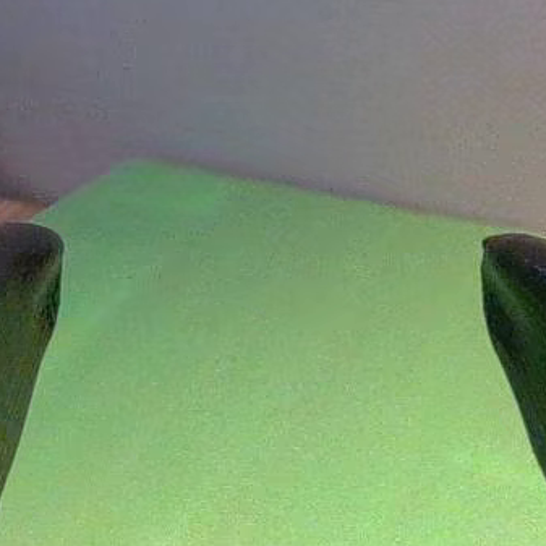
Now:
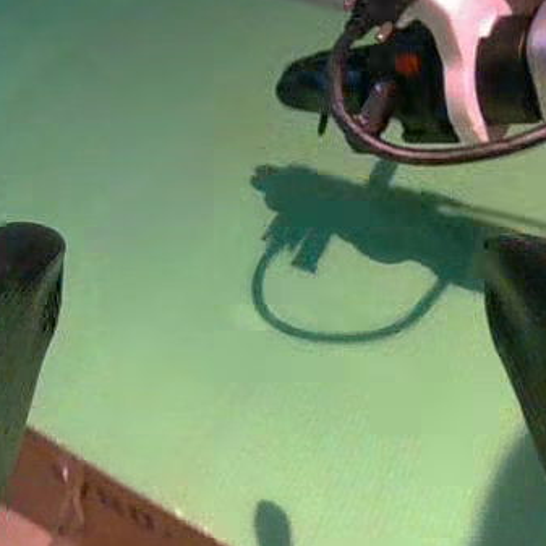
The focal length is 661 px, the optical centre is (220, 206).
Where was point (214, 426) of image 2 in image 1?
out of view
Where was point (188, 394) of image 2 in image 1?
out of view
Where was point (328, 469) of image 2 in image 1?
out of view
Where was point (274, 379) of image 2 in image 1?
out of view
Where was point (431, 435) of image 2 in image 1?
out of view
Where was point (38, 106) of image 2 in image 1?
[142, 339]
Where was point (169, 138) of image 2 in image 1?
[299, 376]
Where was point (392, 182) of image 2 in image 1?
out of view
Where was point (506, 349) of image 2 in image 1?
on the gripper
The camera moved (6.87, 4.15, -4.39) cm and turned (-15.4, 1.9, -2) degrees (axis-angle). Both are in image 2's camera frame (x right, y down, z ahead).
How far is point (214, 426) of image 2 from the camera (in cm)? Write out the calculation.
In image 1: out of view, so can't triangulate
Depth by eye ~ 31.0 cm
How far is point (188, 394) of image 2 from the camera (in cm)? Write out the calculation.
In image 1: out of view, so can't triangulate
Depth by eye ~ 32.1 cm
